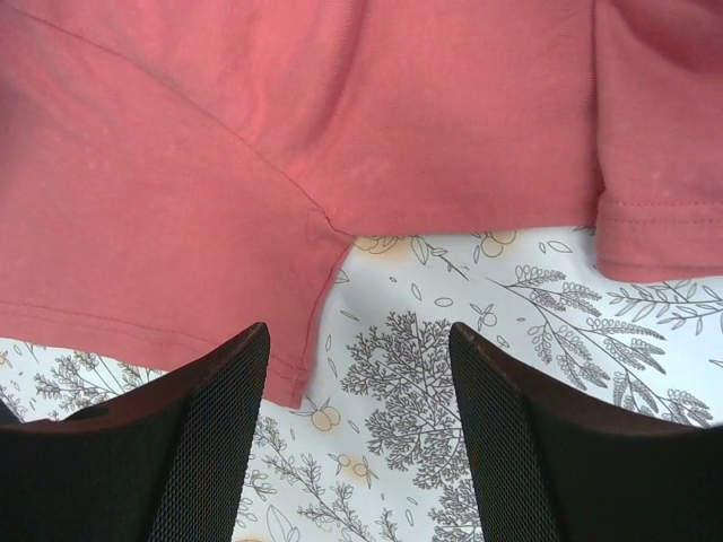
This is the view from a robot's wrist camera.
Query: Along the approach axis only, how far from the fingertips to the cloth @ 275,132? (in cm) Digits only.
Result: 8.5
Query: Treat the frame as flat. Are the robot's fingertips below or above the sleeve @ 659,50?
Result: below
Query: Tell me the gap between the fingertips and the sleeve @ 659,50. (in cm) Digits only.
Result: 14.0
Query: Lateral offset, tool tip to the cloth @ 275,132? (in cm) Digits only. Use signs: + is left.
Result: 3.6
